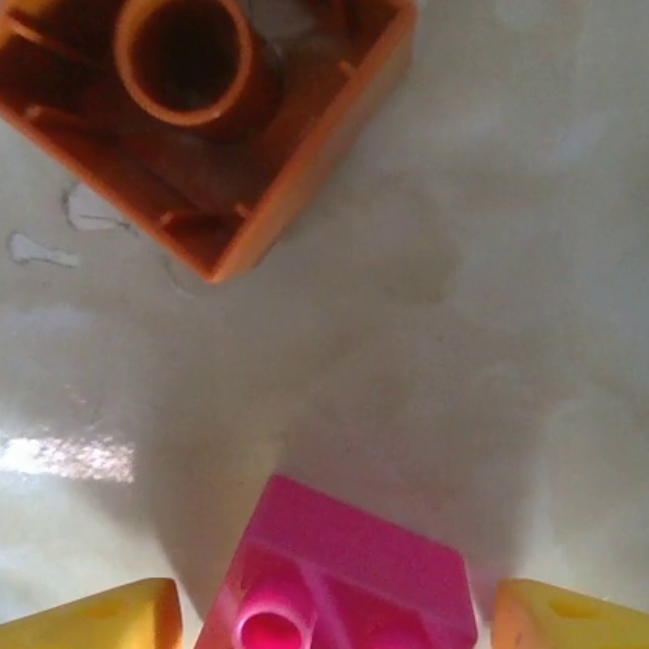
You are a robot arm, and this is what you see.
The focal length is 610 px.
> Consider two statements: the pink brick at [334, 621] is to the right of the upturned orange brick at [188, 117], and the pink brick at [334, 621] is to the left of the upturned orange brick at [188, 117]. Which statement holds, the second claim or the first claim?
the first claim
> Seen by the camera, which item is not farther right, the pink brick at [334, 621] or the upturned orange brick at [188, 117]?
the upturned orange brick
